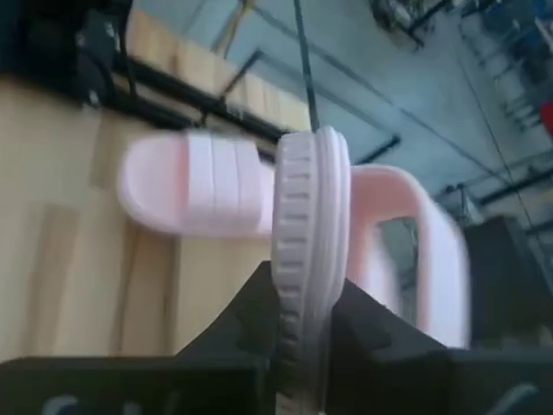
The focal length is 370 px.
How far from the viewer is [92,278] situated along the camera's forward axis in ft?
1.060

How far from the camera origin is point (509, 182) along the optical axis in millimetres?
3488

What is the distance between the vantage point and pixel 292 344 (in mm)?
84

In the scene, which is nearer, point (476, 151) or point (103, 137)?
point (103, 137)

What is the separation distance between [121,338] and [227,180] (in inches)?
6.53

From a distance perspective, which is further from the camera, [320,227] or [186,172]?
[186,172]

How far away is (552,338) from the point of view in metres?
2.064

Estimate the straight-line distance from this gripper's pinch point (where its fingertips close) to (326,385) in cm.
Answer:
3.3

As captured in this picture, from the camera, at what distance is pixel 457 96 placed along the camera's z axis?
4.618 metres

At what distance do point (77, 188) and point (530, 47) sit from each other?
221.87 inches

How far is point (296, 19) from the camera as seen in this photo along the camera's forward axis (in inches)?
113.78

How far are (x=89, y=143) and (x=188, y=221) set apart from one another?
14.9cm

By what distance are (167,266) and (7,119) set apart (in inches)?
7.90

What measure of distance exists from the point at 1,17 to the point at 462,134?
4.430m

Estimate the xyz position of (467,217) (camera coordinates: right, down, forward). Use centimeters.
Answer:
(138.5, 7.2, 277.0)

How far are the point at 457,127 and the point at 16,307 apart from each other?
4.509 m

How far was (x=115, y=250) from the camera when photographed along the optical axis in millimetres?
347

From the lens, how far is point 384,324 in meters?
0.070

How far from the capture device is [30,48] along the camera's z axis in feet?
1.118

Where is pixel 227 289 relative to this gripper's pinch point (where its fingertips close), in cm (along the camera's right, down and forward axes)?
(-5.4, 6.0, 25.0)

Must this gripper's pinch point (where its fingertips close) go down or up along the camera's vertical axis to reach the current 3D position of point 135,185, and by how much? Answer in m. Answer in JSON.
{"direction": "up", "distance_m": 0.038}

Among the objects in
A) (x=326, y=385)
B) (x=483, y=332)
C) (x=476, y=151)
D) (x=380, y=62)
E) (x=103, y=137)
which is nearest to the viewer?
(x=326, y=385)

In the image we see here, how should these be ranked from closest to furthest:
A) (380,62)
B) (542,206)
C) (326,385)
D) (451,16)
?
(326,385), (542,206), (380,62), (451,16)

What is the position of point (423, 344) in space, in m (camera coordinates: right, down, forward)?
(0.024, 0.023, 0.063)

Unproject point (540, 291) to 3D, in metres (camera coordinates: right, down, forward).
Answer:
(1.347, 0.427, 1.943)

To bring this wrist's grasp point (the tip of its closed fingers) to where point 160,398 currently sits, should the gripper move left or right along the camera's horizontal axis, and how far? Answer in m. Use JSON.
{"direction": "left", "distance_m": 0.018}
